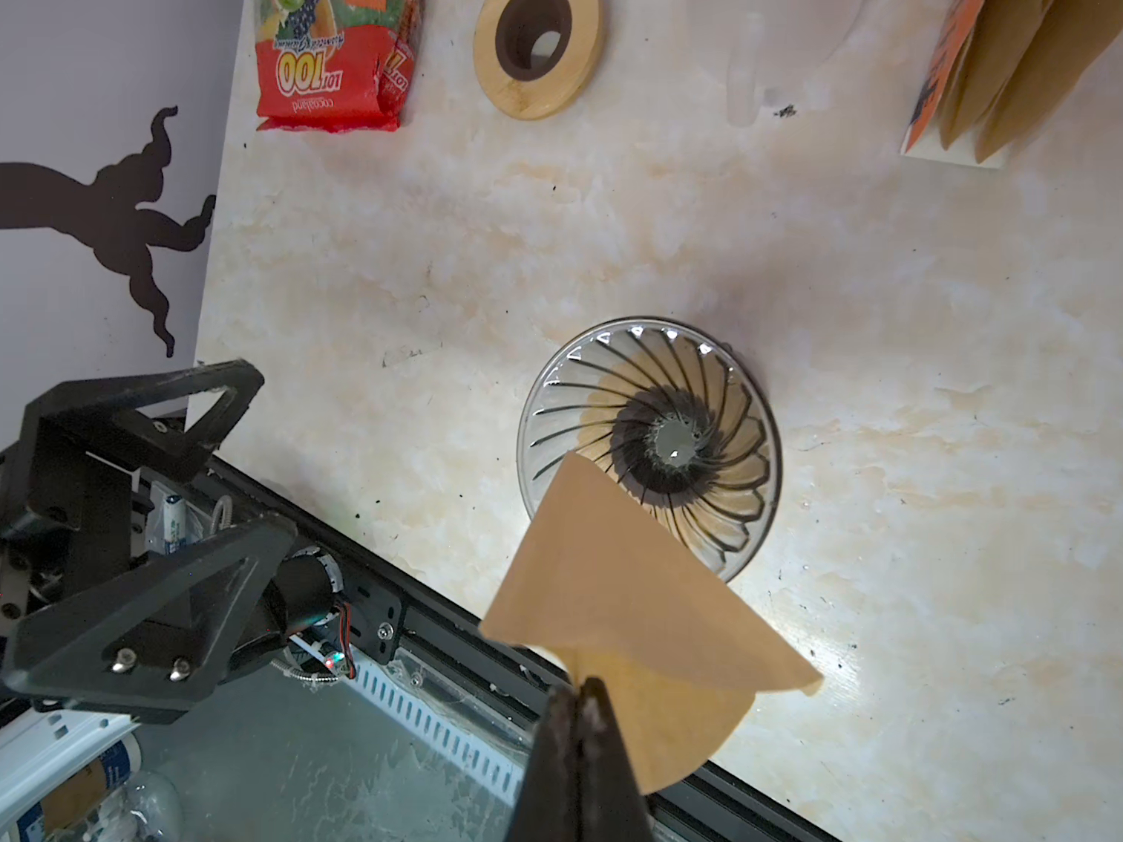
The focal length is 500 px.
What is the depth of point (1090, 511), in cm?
27.5
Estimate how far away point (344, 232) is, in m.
0.46
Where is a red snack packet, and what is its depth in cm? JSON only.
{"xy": [332, 47], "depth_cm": 39.7}
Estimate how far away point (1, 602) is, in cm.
17.6
